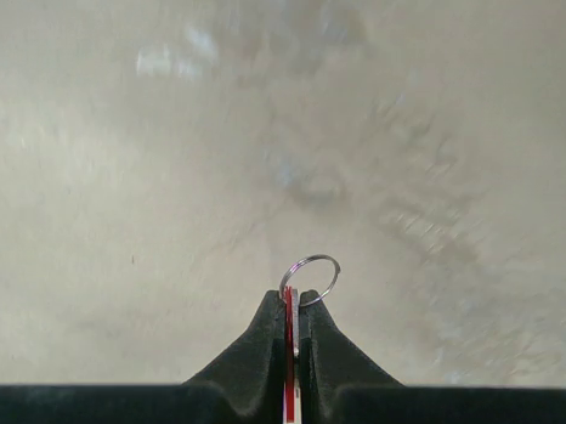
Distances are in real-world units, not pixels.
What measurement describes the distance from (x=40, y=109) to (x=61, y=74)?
0.020 meters

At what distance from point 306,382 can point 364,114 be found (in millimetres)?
187

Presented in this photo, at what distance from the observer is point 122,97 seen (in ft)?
0.797

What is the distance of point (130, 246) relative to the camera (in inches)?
9.47

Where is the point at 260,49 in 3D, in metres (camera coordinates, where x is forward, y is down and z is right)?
(0.247, -0.082, -0.011)

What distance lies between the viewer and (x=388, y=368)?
0.805 feet

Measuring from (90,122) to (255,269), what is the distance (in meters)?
0.109

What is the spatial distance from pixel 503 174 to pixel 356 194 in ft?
0.263

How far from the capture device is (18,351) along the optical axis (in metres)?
0.236

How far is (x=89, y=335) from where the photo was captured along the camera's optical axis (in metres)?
0.238

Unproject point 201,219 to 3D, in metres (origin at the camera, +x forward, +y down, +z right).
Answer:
(0.243, 0.004, -0.041)

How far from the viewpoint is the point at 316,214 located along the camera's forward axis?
0.246m

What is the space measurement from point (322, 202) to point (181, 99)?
0.087 m

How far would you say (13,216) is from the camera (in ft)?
0.781

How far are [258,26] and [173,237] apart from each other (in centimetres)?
11.5

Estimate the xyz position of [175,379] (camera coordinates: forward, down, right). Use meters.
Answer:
(0.239, 0.086, -0.055)

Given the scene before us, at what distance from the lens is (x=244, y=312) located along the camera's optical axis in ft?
0.795

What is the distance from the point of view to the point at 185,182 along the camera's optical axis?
9.57 inches
